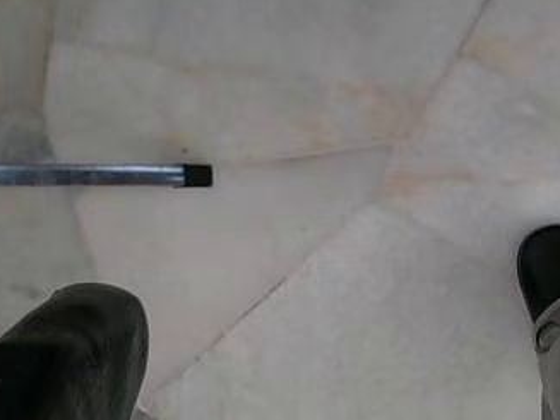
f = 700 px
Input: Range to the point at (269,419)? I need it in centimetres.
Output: Somewhere near 66.9cm.
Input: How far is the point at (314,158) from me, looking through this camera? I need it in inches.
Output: The depth is 25.6in.
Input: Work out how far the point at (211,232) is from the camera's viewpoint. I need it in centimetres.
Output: It's about 68.2cm away.
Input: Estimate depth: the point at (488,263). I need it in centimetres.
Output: The camera is 60.9cm from the point at (488,263).
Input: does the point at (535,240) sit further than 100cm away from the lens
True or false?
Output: False.
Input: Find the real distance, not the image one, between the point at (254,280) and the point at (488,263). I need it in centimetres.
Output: Around 21.9cm.
